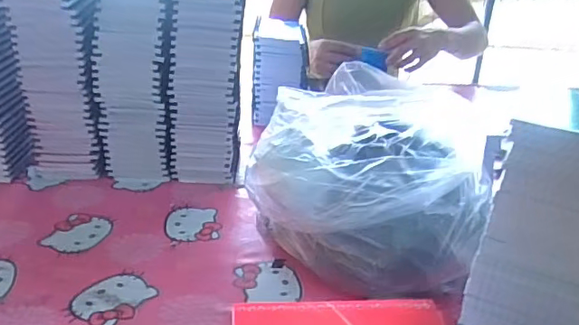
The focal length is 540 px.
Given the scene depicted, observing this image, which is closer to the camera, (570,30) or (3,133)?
(3,133)

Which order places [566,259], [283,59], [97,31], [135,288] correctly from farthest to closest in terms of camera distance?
[283,59] → [97,31] → [135,288] → [566,259]

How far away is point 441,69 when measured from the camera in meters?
1.900

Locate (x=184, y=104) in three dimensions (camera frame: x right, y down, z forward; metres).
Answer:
(-0.149, -0.082, 0.756)

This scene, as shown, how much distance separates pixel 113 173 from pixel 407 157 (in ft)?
1.501

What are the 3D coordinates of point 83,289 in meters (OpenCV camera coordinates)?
(-0.228, 0.141, 0.594)

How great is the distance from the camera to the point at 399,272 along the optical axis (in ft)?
1.769

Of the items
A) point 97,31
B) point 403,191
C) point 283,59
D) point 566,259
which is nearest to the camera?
point 566,259

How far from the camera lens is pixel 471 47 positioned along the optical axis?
1226 mm

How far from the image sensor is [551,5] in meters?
1.838

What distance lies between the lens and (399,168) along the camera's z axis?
1.834 feet

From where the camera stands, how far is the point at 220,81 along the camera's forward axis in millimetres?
740

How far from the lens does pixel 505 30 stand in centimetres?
187.2

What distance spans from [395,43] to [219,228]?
62.2cm

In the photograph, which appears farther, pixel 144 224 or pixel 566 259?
pixel 144 224

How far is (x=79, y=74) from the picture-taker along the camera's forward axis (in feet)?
2.383

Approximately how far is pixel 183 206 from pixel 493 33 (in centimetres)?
151.0

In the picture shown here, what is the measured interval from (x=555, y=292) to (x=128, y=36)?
57.7 centimetres

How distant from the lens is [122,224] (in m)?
0.709

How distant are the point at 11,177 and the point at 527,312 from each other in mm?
703

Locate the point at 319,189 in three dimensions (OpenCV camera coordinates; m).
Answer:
(0.032, 0.028, 0.565)

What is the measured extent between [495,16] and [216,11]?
1419mm

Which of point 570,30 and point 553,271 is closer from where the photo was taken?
point 553,271
